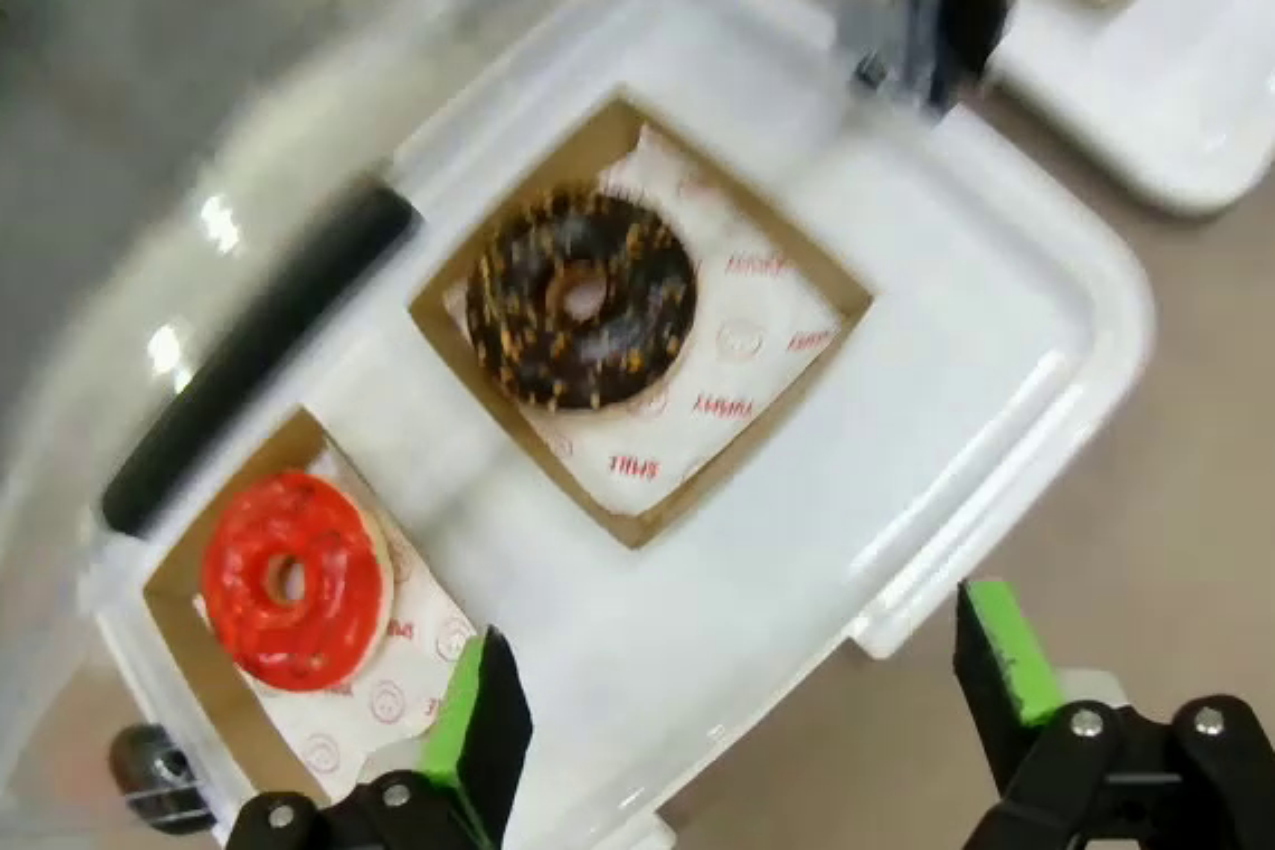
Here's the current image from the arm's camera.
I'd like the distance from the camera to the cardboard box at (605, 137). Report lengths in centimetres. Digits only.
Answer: 33.1
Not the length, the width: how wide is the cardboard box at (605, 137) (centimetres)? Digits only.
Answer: 14.4
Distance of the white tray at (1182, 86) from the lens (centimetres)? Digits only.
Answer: 30.9
